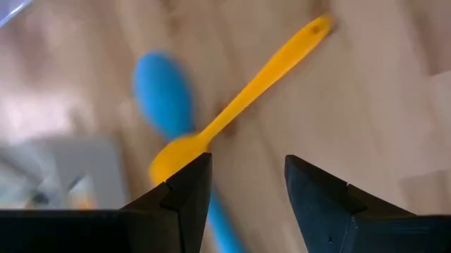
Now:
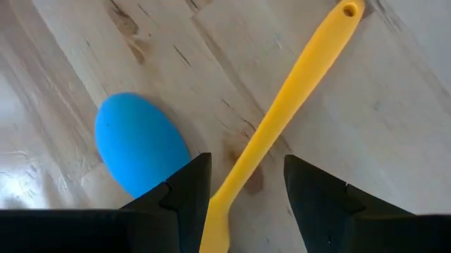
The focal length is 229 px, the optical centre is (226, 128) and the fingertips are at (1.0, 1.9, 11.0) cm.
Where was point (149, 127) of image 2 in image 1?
[168, 80]
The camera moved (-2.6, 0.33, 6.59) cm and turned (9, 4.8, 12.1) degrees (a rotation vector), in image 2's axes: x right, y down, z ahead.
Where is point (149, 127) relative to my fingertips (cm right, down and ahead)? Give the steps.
Match in image 1: (168, 80)
Lens distortion: small
Without the rotation = (168, 80) rotated by (-9, -4.8, -12.1) degrees = (143, 131)
Parallax in x = 143 - 149 = -6 px, too small to triangulate
Depth by eye ≈ 14.4 cm
Right of the camera = (x - centre x) × depth / focal length = (149 - 226) × 14.4 / 229 = -4.8 cm
Down from the camera = (y - centre y) × depth / focal length = (127 - 128) × 14.4 / 229 = -0.1 cm
Offset = (right, down, depth) - fingertips = (-4.8, -0.1, 14.4) - (1.0, 1.9, 11.0) = (-5.8, -2.0, 3.4) cm
Between the fingers? no
